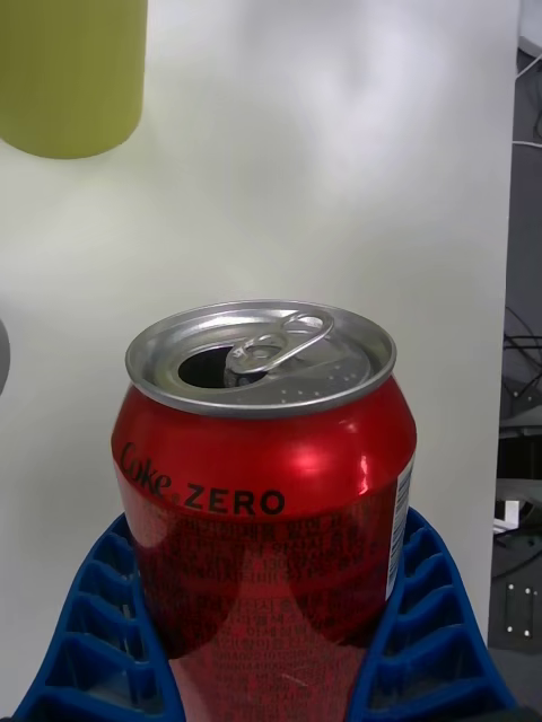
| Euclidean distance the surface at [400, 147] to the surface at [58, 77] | 0.380 m |
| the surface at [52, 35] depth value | 0.309 m |
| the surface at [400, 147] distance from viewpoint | 0.537 m |
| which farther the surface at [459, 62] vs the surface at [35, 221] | the surface at [459, 62] |
